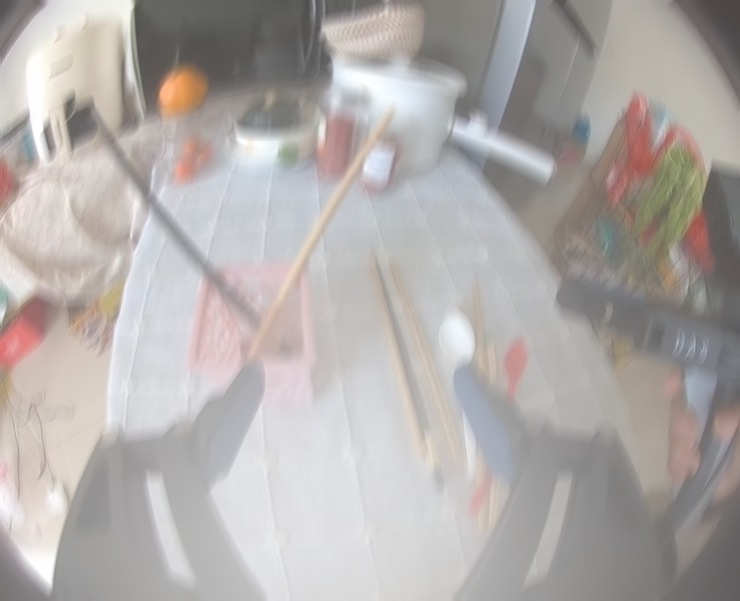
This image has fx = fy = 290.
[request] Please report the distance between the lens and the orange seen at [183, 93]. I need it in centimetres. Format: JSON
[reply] {"answer_cm": 28.2}
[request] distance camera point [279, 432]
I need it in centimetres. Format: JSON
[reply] {"answer_cm": 20.9}
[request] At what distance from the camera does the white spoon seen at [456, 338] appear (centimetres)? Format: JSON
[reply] {"answer_cm": 27.0}
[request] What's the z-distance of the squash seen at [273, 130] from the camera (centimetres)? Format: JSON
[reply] {"answer_cm": 38.0}
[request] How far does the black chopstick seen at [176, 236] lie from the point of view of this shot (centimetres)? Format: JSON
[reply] {"answer_cm": 14.8}
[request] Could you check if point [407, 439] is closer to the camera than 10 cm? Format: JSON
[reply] {"answer": false}
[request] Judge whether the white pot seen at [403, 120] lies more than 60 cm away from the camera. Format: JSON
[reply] {"answer": false}
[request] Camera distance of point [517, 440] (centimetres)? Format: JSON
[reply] {"answer_cm": 6.3}
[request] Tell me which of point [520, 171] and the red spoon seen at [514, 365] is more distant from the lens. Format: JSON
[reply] {"answer": "point [520, 171]"}
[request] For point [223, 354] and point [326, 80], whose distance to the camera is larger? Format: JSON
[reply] {"answer": "point [326, 80]"}
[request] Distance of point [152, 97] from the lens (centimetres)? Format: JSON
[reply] {"answer_cm": 31.2}
